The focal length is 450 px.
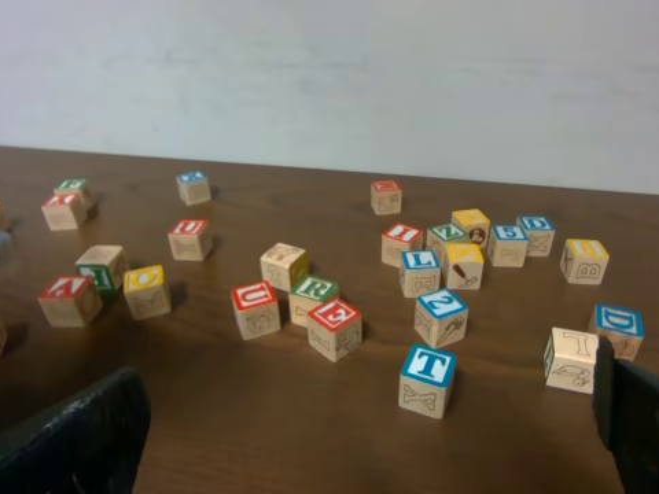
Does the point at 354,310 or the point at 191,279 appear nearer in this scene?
the point at 354,310

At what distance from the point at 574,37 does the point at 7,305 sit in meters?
0.630

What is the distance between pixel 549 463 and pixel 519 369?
0.072m

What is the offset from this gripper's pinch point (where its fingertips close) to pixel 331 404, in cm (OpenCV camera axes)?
(-0.6, 7.0, 20.3)

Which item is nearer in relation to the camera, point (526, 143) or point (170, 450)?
point (170, 450)

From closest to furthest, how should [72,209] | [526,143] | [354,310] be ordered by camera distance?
1. [354,310]
2. [72,209]
3. [526,143]

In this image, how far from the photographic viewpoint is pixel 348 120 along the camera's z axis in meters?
0.599

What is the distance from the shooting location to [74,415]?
74 mm

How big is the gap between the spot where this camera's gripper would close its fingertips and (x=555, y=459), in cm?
22.2

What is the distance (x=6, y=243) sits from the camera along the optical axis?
0.846ft

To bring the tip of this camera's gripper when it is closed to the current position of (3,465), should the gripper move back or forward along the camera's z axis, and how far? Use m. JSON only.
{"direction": "back", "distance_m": 0.034}

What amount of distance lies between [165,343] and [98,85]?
1.603 ft

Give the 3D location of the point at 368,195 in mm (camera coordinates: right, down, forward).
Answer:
(51, -66, 567)

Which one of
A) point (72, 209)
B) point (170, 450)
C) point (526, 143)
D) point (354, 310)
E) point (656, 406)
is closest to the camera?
point (656, 406)

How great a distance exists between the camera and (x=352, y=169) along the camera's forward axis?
2.077 ft

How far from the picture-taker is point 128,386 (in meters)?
0.087

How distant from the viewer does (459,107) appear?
0.552 meters

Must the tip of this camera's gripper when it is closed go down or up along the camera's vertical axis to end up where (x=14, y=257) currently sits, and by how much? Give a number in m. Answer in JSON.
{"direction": "up", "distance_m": 0.029}

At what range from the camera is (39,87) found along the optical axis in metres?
0.698

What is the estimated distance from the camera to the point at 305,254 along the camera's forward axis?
1.316 ft

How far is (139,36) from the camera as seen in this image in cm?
61.7

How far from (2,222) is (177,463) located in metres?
0.393

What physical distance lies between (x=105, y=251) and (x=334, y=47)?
358 millimetres

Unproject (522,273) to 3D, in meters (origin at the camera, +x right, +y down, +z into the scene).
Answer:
(0.184, 0.026, 0.410)

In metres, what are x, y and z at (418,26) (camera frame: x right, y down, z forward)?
(0.106, -0.262, 0.519)

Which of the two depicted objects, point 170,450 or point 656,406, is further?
point 170,450

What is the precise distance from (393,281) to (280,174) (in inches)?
11.47
